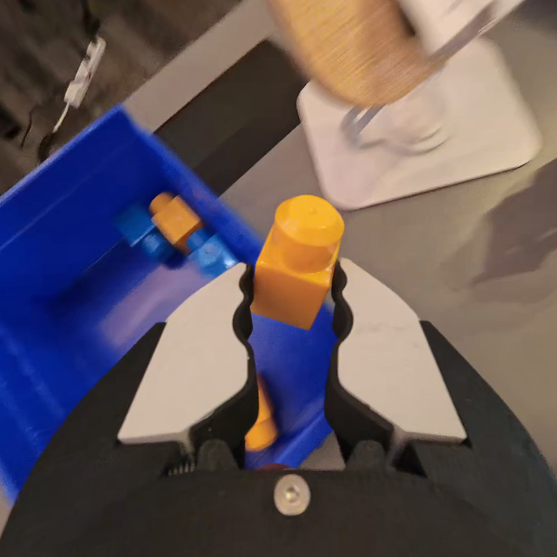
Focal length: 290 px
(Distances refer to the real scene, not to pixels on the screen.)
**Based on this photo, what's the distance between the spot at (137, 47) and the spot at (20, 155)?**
Approximately 69.2 cm

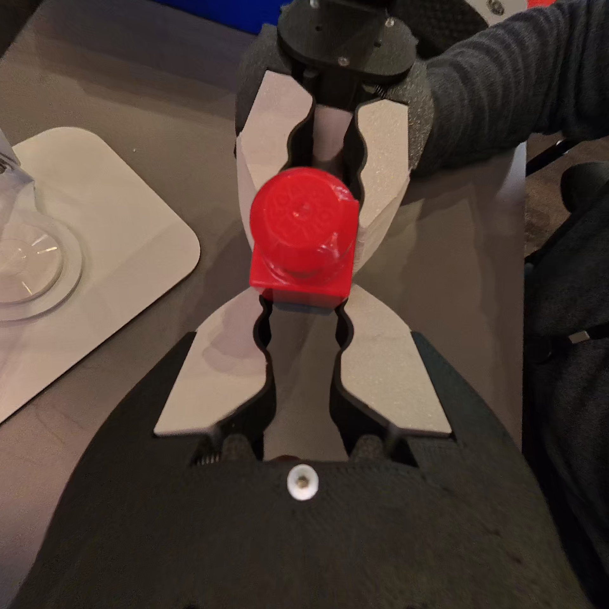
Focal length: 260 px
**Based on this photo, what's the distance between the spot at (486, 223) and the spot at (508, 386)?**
Approximately 19.5 cm

